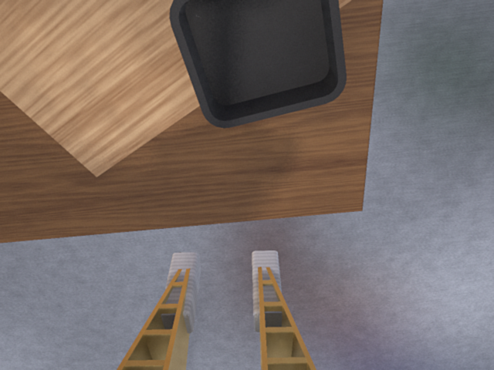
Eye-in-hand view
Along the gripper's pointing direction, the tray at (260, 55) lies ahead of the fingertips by 8.9 inches.
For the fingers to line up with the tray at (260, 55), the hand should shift 0.9 inches to the right.
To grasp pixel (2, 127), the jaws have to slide left.
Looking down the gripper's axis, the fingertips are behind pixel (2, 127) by 8.9 inches.
